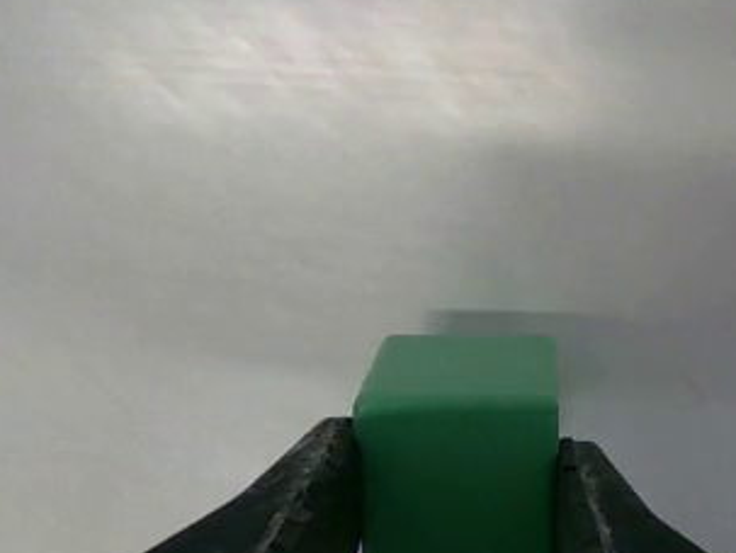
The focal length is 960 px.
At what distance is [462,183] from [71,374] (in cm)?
9.0

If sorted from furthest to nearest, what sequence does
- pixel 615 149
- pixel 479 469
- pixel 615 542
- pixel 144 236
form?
pixel 144 236 > pixel 615 149 > pixel 479 469 > pixel 615 542

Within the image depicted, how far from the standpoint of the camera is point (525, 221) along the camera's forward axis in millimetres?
168

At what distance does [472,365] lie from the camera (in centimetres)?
15.1

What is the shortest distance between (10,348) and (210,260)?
4.9 cm

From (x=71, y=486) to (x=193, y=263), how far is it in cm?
5.9

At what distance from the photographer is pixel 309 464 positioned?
124 mm

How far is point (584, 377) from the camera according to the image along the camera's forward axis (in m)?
0.172

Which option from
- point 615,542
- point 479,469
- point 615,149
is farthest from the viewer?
point 615,149

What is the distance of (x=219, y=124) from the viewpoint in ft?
0.589

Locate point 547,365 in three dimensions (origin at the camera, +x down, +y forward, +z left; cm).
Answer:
(1.4, 15.0, -2.9)

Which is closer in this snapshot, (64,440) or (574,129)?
(574,129)

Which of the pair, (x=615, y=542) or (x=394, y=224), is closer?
(x=615, y=542)

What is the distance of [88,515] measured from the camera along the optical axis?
0.683 feet

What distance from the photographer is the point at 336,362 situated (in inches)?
7.25

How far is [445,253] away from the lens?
17.3 cm

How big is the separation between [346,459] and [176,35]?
88 millimetres

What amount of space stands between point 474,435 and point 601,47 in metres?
0.069

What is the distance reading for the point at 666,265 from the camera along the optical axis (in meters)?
0.163

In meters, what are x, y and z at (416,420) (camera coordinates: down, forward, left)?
(0.021, 0.139, -0.007)

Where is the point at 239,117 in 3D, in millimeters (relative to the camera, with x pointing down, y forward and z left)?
(-28, 178, 23)
